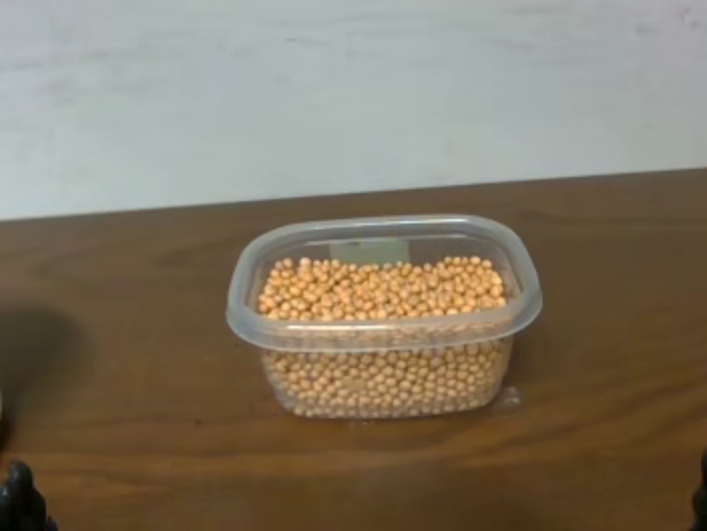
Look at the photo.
In this photo, of pixel x=481, y=17 and pixel x=304, y=441, the more distant one is pixel x=481, y=17.
The front-to-back separation from pixel x=685, y=463 back to pixel x=691, y=312 is 11.1 centimetres.
From the lens, pixel x=643, y=338 is about 39.9 centimetres away.
From the viewpoint of this photo, pixel x=499, y=77 is 57.9 centimetres away.
